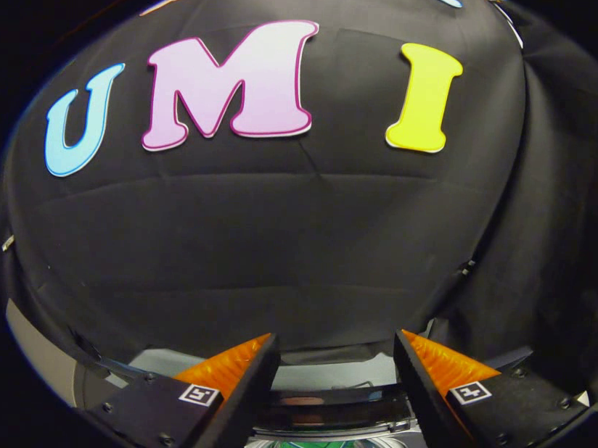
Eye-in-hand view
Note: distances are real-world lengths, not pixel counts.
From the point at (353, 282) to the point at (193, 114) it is 61.6 cm.
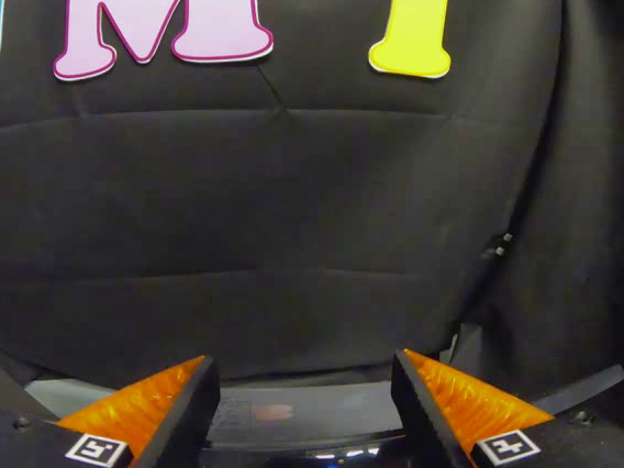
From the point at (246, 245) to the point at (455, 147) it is 45.4 cm.
